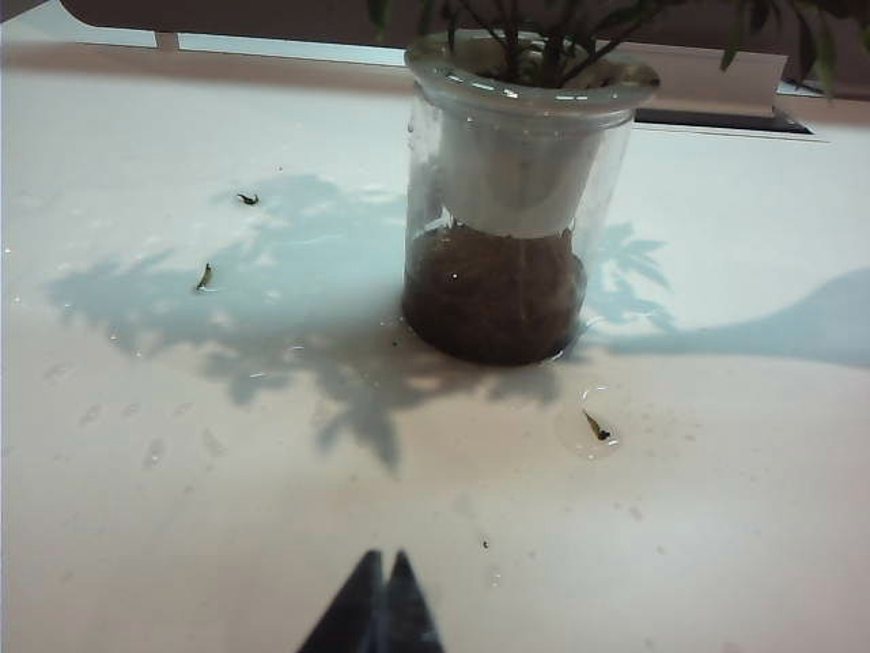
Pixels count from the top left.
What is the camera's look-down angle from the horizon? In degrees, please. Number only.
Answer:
38
